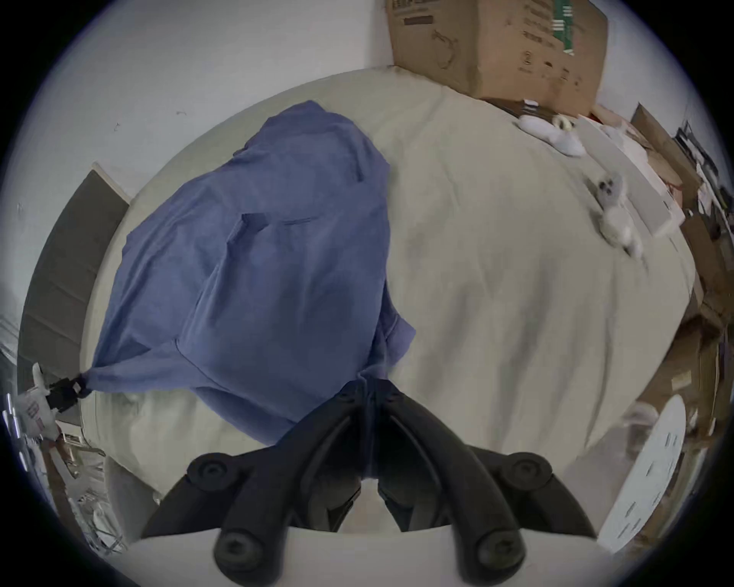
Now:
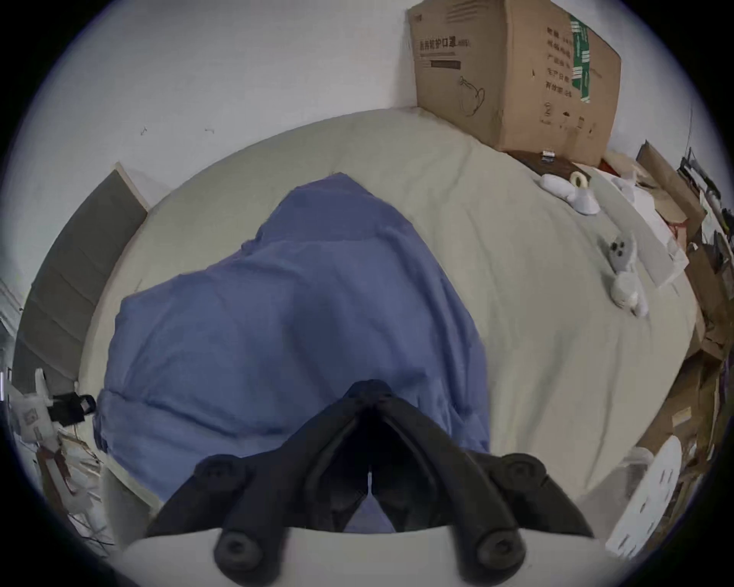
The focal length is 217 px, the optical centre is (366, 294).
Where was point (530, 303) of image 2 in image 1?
[506, 229]
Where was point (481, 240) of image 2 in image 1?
[450, 171]
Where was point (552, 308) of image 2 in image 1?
[533, 236]
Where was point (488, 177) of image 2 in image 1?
[462, 119]
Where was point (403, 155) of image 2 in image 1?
[373, 105]
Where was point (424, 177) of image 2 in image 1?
[392, 121]
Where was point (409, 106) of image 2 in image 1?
[385, 66]
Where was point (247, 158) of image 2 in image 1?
[222, 131]
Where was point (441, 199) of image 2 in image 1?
[409, 138]
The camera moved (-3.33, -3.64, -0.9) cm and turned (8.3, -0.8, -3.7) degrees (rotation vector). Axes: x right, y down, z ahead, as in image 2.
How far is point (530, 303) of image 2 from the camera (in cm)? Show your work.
Same point in image 1: (506, 229)
Lens distortion: too large to triangulate
Depth ≈ 18.5 cm
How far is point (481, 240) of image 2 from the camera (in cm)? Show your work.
Same point in image 1: (450, 171)
Lens distortion: too large to triangulate
Depth ≈ 23.7 cm
